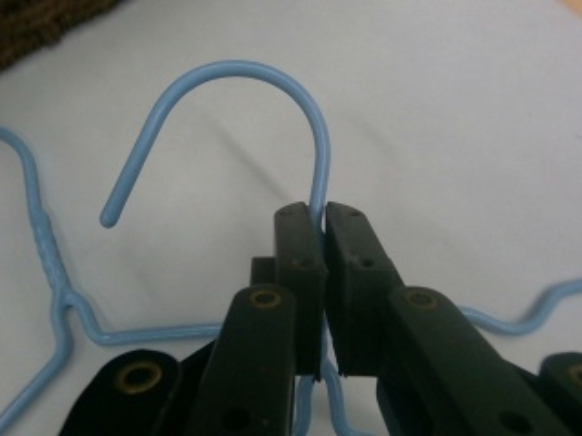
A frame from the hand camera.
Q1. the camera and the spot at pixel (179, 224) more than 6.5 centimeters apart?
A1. Yep.

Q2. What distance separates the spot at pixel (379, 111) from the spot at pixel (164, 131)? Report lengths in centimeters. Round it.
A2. 9 centimeters.

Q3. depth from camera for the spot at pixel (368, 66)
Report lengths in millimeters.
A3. 164 millimeters.

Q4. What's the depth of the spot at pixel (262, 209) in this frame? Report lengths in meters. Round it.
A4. 0.15 meters.

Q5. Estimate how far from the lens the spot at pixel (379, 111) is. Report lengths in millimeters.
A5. 160 millimeters.

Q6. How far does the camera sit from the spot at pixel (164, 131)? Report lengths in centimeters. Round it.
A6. 15 centimeters.

